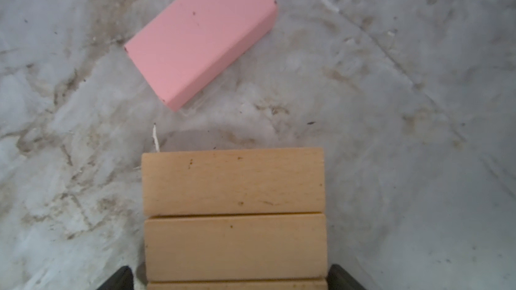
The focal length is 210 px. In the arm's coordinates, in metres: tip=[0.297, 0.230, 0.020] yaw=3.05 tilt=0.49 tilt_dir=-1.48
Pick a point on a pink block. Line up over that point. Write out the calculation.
Pink block: at (221, 15)
Spot straight below the gripper: (228, 276)
Offset right in the image ≈ -0.002 m
Offset up in the image ≈ 0.104 m
Image right, in the arm's axes = (cos(yaw), sin(yaw)) = (cos(3.05), sin(3.05)) = (-0.996, 0.091)
Image up, in the arm's axes = (-sin(yaw), cos(yaw)) = (-0.091, -0.996)
Move = offset right × image right + offset up × image up = -0.002 × (-0.996, 0.091) + 0.104 × (-0.091, -0.996) = (-0.007, -0.104) m
New position = tip + move = (0.297, 0.230) + (-0.007, -0.104) = (0.290, 0.126) m
Length of the move = √((-0.007)² + (-0.104)²) = 0.104 m
Lined up already (within 0.02 m)? 0.104 ≥ 0.02, so no
